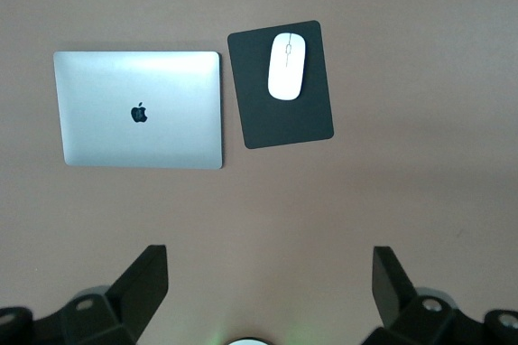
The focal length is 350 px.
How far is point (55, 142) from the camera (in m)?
0.657
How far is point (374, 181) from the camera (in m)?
0.641
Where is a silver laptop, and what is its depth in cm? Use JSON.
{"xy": [137, 109], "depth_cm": 63.4}
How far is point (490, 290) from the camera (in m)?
0.665
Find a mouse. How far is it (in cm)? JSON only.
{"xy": [287, 51], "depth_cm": 59.1}
